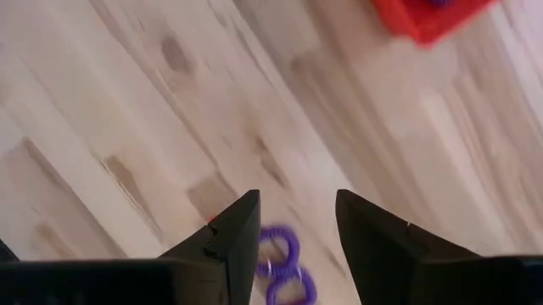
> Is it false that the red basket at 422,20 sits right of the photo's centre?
no
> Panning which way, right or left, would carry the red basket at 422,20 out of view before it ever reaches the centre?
left
